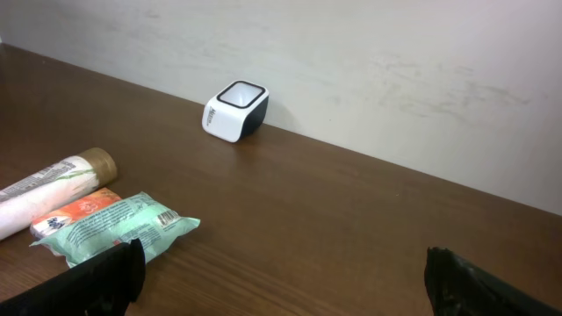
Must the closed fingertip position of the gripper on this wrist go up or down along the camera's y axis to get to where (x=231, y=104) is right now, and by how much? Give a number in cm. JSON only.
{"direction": "up", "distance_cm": 13.4}

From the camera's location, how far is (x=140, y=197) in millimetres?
307

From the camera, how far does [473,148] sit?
550 millimetres

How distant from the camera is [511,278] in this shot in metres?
0.367

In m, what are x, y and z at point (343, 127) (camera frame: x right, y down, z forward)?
(0.140, -0.063, 0.613)

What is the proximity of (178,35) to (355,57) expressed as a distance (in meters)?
0.395

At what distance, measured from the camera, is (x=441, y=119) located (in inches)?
21.52

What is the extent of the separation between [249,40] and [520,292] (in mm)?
611

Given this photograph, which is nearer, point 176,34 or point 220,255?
point 220,255

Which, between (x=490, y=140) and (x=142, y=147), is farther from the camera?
(x=490, y=140)

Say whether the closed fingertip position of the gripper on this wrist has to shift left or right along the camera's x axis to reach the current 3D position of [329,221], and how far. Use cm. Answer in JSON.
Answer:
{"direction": "right", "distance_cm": 7.2}

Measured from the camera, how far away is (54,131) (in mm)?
465

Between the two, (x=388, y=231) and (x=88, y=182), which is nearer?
(x=88, y=182)

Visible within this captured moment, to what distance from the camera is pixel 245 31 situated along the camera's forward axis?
0.592 meters

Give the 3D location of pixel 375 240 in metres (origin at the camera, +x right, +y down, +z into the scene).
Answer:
(0.130, 0.113, 0.380)

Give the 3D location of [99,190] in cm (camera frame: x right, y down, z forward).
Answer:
(-21.9, 4.1, 34.7)

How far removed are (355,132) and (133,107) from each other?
0.475 m

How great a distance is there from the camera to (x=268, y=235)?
35.0 centimetres

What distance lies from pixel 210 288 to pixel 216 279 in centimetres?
1.1

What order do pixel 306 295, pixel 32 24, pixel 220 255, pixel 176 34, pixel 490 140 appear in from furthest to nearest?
pixel 32 24 → pixel 176 34 → pixel 490 140 → pixel 220 255 → pixel 306 295

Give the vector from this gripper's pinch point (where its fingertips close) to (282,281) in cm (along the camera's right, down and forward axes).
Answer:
(0.4, 9.4, 20.0)

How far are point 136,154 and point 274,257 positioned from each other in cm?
28.2

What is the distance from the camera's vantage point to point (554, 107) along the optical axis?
0.484 meters

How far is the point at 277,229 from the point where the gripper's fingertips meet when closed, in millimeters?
274

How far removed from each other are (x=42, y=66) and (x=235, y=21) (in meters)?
0.528

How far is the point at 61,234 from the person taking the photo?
0.801 ft

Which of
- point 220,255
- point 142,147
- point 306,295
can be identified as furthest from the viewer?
point 142,147
